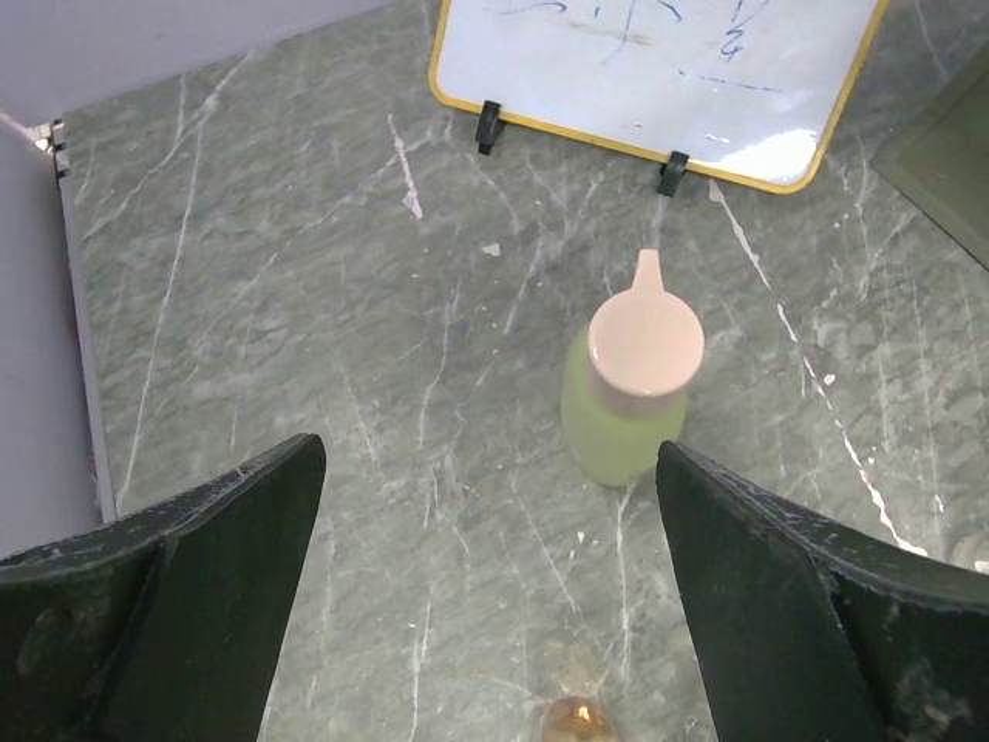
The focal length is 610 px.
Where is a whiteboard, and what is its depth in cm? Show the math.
Position in the image: (730, 84)
Edges: (438, 96), (846, 96)
Apparent size = 846 - 438 = 408 px
Physical size: about 29.5 cm
Depth = focal length * physical size / apparent size = 610 * 29.5 / 408 = 44.1 cm
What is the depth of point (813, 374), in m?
0.422
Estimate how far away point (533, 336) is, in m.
0.446
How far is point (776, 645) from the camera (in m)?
0.086
